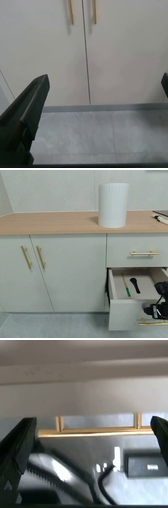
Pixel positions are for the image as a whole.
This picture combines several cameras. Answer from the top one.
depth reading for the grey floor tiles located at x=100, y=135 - 865 millimetres
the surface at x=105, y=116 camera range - 958 millimetres
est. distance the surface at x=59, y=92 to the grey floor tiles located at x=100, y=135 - 339 millimetres
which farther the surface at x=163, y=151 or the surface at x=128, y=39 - the surface at x=163, y=151
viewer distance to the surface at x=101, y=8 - 542 millimetres
